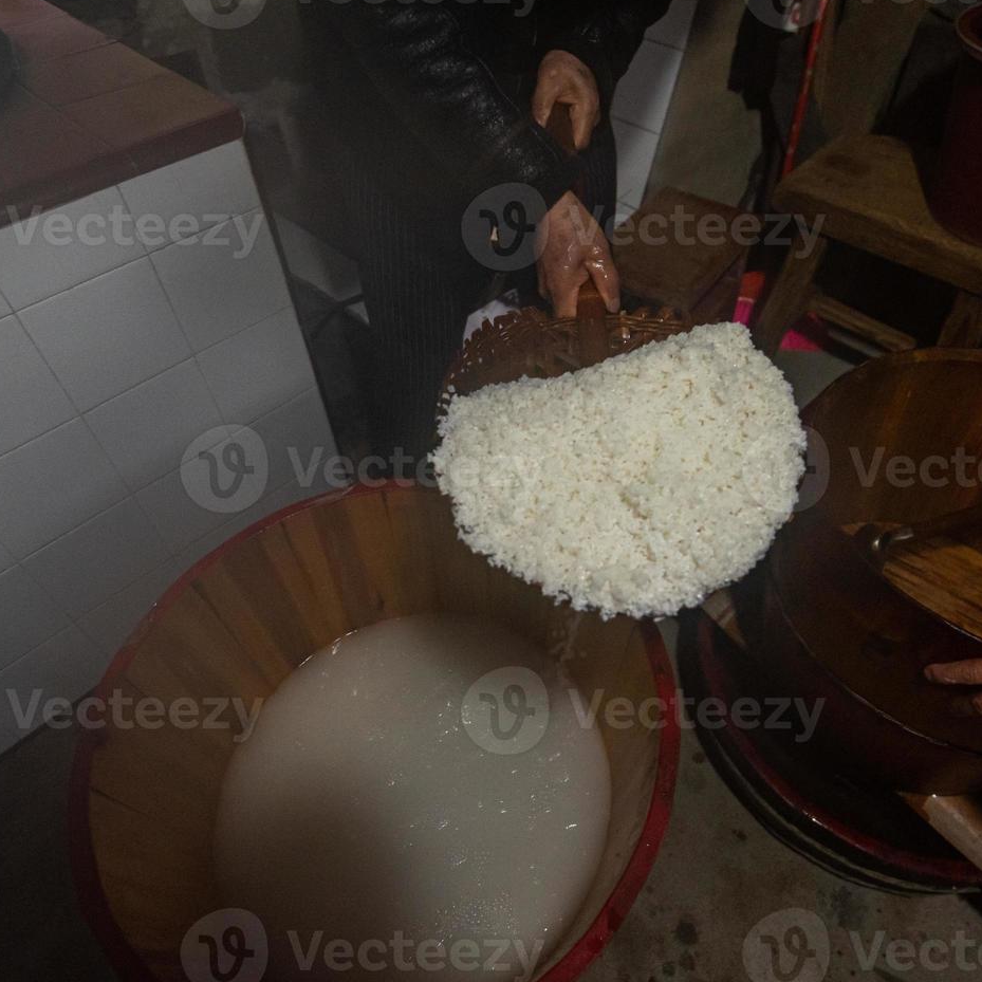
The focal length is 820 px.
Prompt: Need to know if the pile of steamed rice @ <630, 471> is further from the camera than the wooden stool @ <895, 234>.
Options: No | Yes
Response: No

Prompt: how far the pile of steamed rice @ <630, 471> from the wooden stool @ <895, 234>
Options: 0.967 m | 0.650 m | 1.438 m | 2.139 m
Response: 0.650 m

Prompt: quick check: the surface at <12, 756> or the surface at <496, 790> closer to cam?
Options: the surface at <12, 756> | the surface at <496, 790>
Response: the surface at <496, 790>

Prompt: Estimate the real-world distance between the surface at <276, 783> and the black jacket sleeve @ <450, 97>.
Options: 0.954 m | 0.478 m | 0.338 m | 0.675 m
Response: 0.675 m

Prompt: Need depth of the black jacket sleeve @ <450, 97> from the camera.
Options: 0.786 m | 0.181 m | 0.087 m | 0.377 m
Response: 0.786 m

